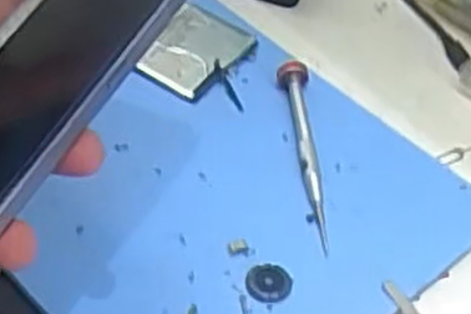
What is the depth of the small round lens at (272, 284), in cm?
42.4
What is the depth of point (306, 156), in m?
0.465
